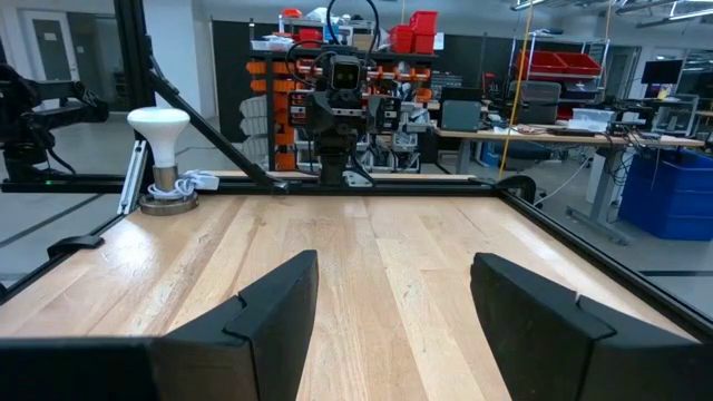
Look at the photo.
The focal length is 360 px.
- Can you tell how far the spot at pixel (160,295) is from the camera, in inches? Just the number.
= 15.8
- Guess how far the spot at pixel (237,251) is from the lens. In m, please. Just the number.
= 0.510
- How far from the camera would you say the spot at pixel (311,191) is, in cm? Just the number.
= 75.2
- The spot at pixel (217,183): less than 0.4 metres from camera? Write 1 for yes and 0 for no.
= 0
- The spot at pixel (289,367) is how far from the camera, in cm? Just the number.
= 7.8
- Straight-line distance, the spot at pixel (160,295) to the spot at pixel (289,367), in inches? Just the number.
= 15.4
